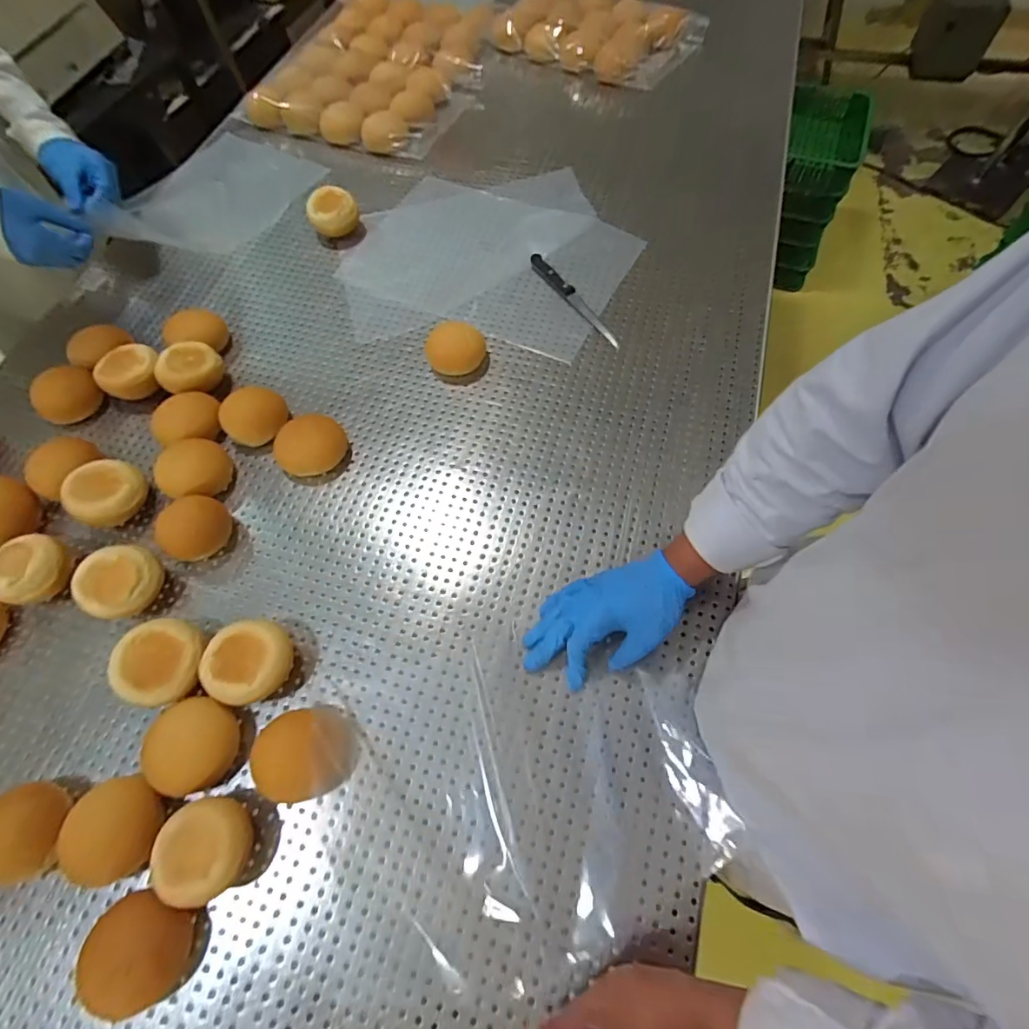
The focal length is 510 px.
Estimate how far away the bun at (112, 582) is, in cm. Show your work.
Edges: (70, 582), (164, 582)
True size across the view ≈ 10.4 cm
Apparent size = 164 - 70 = 94 px
Distance from the camera = focal length · true size / apparent size = 510 · 10.4 / 94 = 56.4 cm
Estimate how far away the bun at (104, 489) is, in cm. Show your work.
Edges: (60, 493), (148, 493)
True size across the view ≈ 10.5 cm
Apparent size = 148 - 60 = 88 px
Distance from the camera = focal length · true size / apparent size = 510 · 10.5 / 88 = 60.9 cm
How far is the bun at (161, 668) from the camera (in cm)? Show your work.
Edges: (108, 661), (199, 661)
True size across the view ≈ 9.3 cm
Apparent size = 199 - 108 = 91 px
Distance from the camera = focal length · true size / apparent size = 510 · 9.3 / 91 = 52.1 cm
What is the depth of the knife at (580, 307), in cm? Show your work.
Edges: (530, 255), (618, 344)
True size across the view ≈ 18.6 cm
Apparent size = √((618 - 530)² + (344 - 255)²) = 125 px
Distance from the camera = focal length · true size / apparent size = 510 · 18.6 / 125 = 75.9 cm
